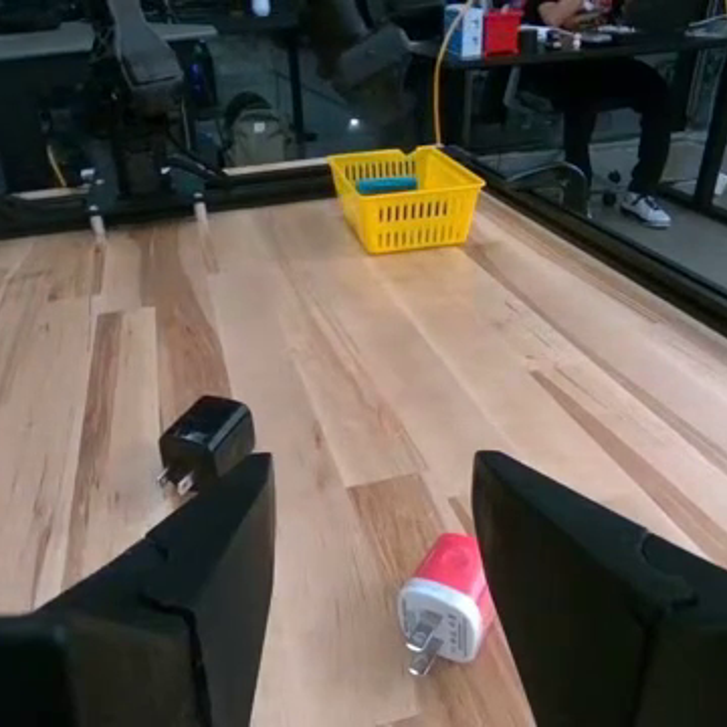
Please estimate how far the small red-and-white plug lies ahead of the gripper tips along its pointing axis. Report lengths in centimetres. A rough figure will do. roughly 8cm
